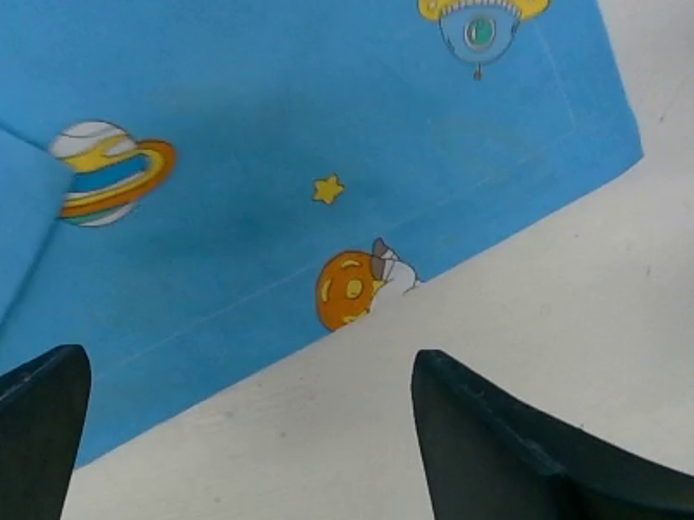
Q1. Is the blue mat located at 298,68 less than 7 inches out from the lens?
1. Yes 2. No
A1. 2

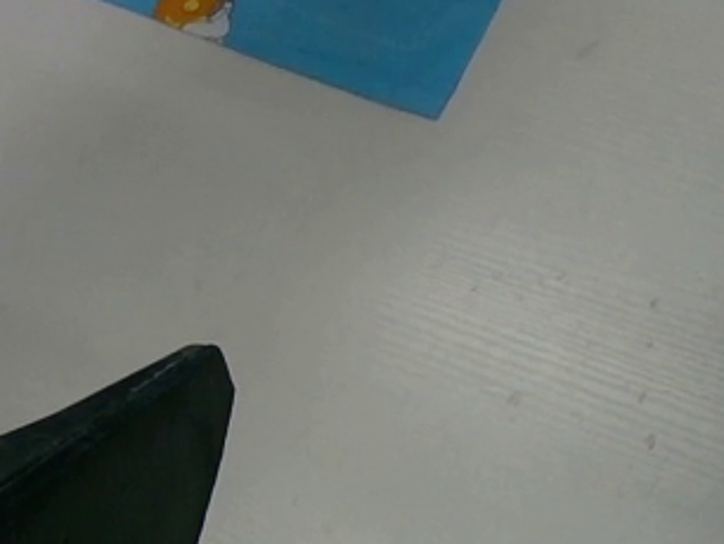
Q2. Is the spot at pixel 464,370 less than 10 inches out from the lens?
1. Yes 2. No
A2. 2

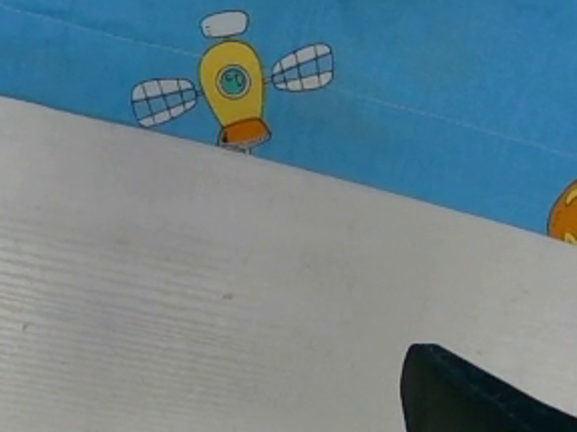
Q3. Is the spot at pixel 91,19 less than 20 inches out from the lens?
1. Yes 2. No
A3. 1

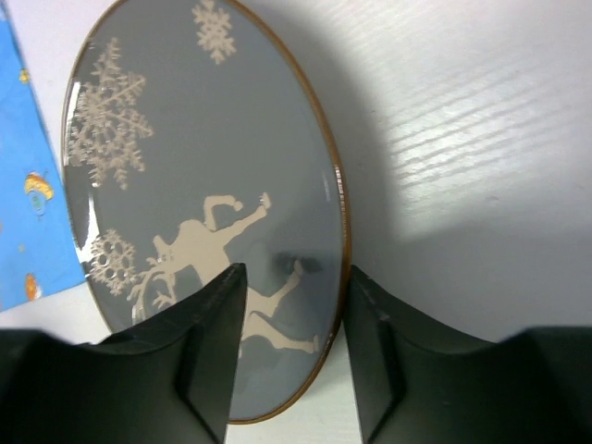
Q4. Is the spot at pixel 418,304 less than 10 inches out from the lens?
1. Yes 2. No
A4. 1

